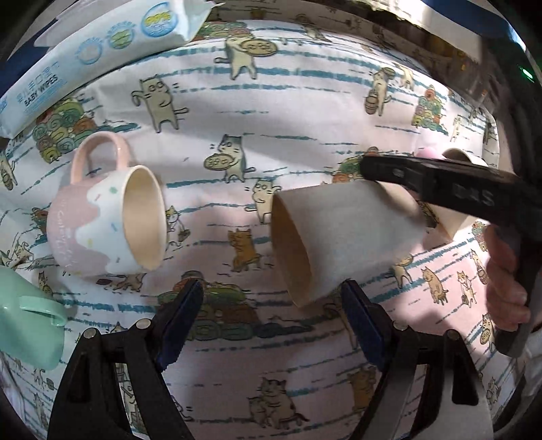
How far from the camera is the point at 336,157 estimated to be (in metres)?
0.20

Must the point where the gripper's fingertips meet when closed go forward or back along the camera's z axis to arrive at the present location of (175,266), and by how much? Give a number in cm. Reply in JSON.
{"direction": "forward", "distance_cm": 2.7}

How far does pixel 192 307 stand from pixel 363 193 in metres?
0.12

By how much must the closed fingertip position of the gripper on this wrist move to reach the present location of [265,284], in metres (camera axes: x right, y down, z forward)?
(-0.004, 0.010, 0.025)

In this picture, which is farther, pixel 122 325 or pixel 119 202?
pixel 122 325

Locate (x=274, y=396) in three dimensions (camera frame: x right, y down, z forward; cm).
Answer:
(0.3, 11.3, 10.4)

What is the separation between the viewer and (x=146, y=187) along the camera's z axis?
0.513 ft

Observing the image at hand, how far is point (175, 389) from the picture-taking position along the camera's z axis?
0.10 metres

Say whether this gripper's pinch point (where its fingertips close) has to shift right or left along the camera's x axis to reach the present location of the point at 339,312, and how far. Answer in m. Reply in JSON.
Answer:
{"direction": "right", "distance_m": 0.051}

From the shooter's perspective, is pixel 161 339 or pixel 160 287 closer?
pixel 161 339

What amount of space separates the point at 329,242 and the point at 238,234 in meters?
0.10

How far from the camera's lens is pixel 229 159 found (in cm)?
17.7

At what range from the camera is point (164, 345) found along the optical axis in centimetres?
6.0

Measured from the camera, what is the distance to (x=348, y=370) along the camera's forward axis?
11.4cm

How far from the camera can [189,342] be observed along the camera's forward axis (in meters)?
0.12

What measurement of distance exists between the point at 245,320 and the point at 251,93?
0.539ft

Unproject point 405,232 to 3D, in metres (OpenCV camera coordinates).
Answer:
(0.088, 0.004, 0.115)

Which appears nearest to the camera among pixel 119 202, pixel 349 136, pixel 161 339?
pixel 161 339

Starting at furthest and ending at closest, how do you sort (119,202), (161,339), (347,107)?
(347,107)
(119,202)
(161,339)

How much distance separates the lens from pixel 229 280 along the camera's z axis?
6.18 inches

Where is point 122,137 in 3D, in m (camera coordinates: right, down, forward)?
(-0.118, -0.071, 0.124)

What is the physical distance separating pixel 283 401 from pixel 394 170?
0.17m

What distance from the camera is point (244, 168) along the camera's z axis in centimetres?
18.8

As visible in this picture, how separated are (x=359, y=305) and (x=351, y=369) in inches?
2.84

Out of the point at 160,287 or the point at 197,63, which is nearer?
the point at 197,63

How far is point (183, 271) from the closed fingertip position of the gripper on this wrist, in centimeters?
7.5
